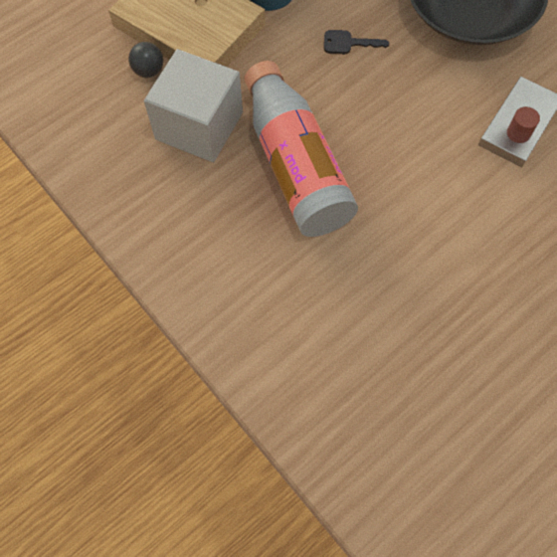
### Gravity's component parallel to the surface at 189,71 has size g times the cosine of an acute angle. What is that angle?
90°

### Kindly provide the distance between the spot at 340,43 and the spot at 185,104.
17.0 cm

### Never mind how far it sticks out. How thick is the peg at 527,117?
2.0 cm

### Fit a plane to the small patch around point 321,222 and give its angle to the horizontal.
90°

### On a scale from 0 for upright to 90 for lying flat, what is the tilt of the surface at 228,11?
90°

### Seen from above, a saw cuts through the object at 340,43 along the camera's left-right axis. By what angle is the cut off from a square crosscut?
85°

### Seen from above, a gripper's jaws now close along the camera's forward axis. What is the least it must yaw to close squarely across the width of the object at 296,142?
69°

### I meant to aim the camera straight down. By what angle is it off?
23°

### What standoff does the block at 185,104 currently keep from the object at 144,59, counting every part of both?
2.5 cm

